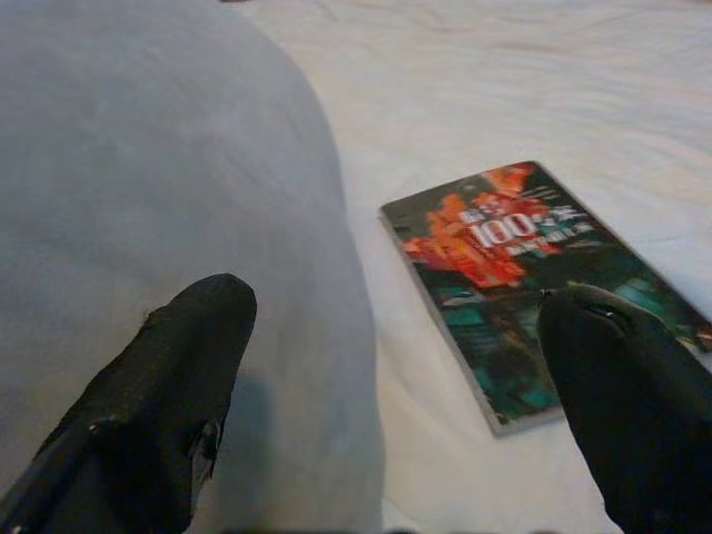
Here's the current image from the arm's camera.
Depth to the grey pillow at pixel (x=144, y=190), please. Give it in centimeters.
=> Close to 14.5cm.
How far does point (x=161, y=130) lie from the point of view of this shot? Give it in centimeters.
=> It's 16.9cm away.
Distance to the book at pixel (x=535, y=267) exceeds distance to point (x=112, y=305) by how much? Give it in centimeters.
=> Looks like 20.0cm.
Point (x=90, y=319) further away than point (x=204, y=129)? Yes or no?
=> No.
